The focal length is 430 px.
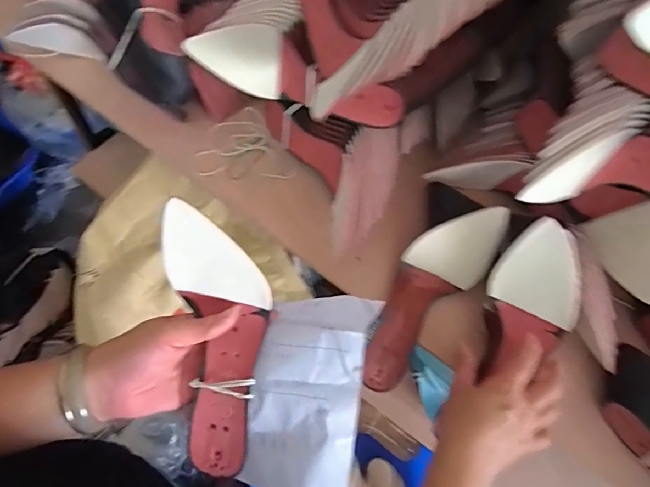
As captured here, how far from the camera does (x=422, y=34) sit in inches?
15.42

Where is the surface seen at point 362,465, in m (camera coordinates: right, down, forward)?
(0.107, 0.638, 1.226)

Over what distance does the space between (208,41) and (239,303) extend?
324 mm

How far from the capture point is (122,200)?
0.81 meters

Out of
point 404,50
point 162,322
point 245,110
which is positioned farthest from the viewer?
point 245,110

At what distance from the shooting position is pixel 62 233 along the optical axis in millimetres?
1511

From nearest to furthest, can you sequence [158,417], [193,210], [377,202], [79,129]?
[193,210] → [377,202] → [158,417] → [79,129]

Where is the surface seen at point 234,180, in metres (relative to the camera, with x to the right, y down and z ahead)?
(-0.124, -0.085, 0.575)

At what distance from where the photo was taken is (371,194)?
1.645 feet

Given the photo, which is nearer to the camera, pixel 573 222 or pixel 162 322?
pixel 162 322

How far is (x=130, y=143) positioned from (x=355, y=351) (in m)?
1.03

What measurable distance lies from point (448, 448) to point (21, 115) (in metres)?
1.63

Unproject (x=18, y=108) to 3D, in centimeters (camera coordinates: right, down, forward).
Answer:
(-105.1, -46.1, 142.4)

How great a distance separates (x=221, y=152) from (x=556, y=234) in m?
0.42

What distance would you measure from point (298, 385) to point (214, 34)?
0.40 m

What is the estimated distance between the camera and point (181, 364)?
36.6 cm

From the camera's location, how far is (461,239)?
50.3cm

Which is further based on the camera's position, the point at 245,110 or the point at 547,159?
the point at 245,110

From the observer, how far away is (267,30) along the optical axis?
50.2 centimetres

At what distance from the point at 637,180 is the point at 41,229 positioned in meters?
1.74

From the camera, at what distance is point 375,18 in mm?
443

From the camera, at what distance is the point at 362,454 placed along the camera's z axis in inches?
48.59
